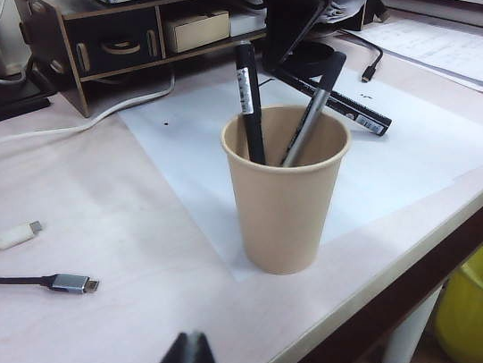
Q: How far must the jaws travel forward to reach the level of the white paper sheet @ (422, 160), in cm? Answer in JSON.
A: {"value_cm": 27.1}
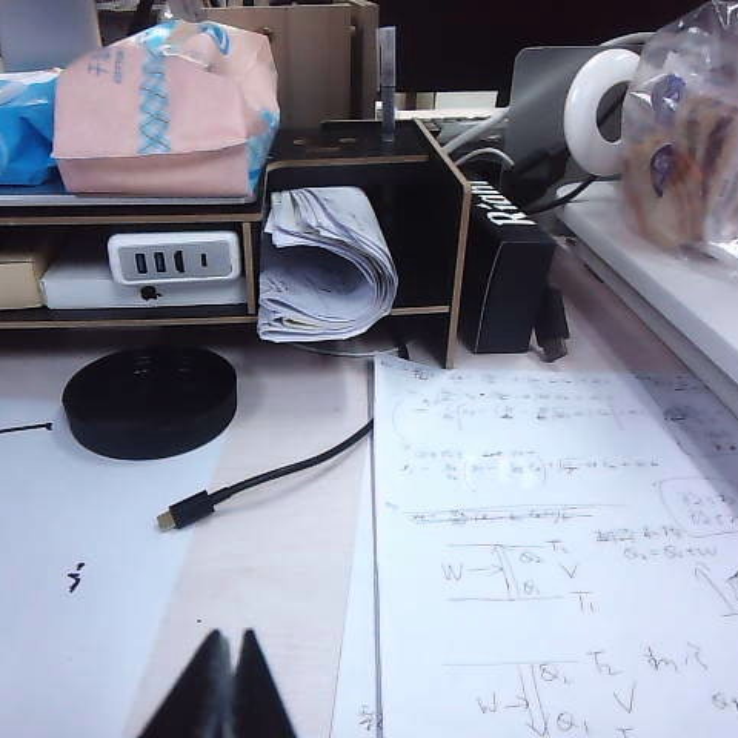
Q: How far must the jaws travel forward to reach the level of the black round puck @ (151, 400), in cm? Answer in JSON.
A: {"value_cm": 27.1}
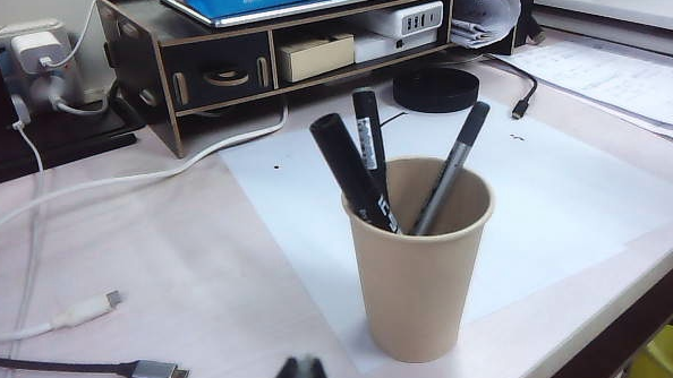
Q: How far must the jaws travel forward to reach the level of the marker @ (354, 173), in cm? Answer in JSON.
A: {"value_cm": 13.8}
